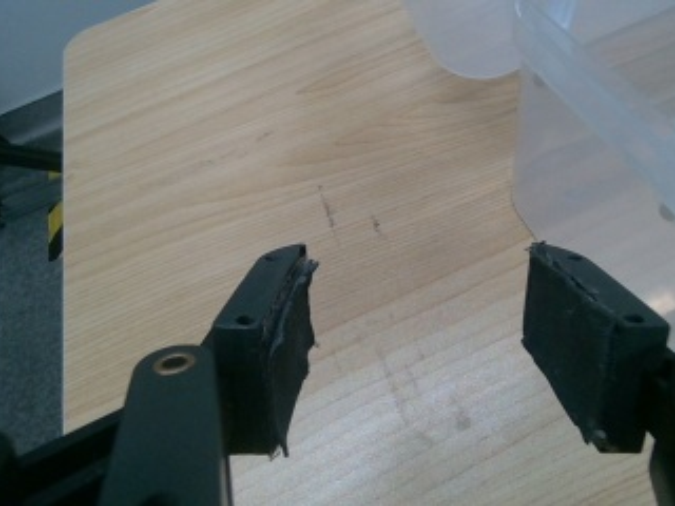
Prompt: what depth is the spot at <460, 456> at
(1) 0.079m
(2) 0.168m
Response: 2

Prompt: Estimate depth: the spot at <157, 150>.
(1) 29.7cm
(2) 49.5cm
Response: 1

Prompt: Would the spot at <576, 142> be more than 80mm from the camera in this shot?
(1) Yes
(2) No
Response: 1

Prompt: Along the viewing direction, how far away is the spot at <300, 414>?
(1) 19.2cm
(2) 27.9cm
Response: 1

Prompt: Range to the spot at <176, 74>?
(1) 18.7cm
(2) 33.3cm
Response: 2

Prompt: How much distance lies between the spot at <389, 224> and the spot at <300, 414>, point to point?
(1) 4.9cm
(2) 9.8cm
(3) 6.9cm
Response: 2

